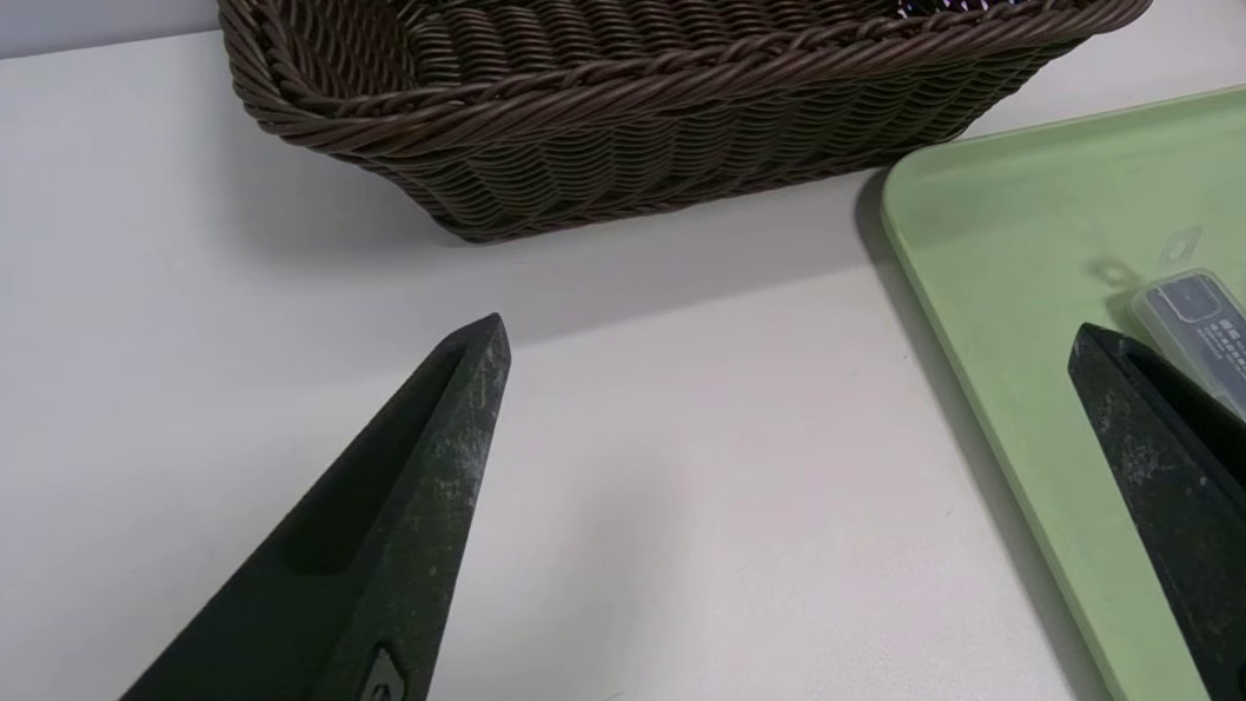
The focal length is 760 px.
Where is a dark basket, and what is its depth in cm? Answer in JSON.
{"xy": [574, 80], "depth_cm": 21.7}
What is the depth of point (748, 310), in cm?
29.9
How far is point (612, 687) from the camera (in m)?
0.231
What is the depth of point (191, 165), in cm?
32.3
